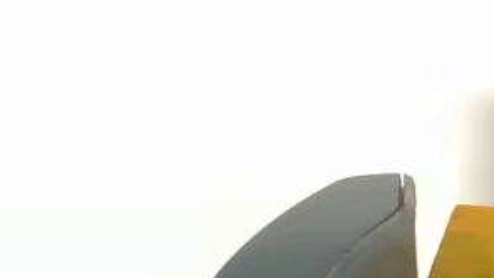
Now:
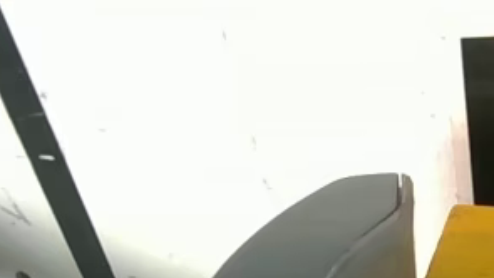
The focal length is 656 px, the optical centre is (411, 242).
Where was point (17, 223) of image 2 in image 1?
out of view
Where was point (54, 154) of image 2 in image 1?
out of view
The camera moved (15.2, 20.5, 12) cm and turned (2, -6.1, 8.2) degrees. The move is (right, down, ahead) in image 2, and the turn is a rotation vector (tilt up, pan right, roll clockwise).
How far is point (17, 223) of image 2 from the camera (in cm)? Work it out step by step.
In image 1: out of view, so can't triangulate
Depth by eye ≈ 29.6 cm
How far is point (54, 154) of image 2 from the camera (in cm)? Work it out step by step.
In image 1: out of view, so can't triangulate
Depth by eye ≈ 26.6 cm
